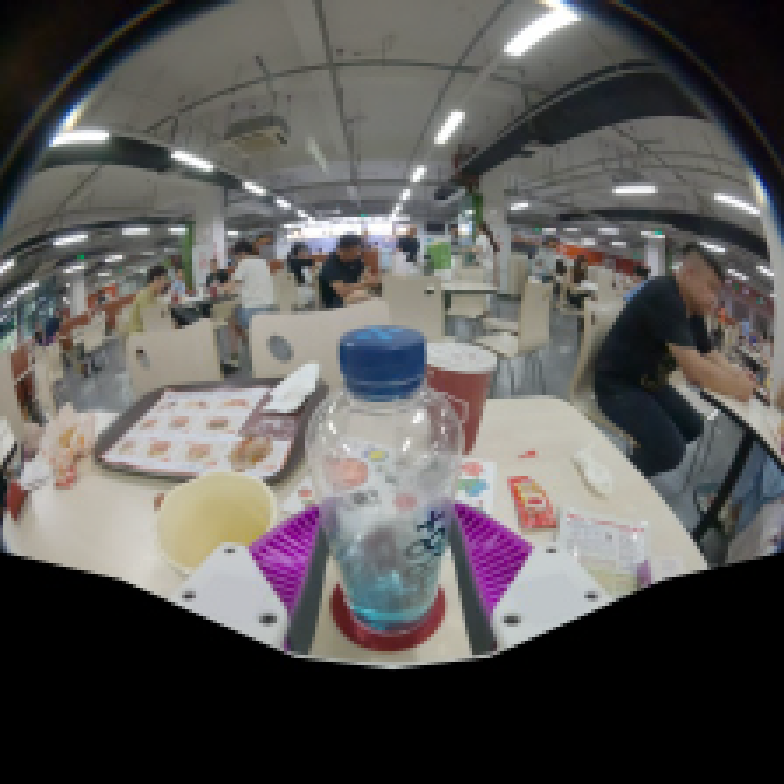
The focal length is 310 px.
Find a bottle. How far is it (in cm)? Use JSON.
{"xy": [386, 453], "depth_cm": 9.1}
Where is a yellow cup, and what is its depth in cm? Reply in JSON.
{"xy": [215, 509], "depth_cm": 18.8}
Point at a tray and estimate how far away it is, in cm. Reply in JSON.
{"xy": [141, 411], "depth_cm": 45.4}
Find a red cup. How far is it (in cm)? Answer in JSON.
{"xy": [463, 372], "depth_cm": 31.5}
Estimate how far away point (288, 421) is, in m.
0.440
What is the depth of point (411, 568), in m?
0.112
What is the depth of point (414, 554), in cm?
10.7
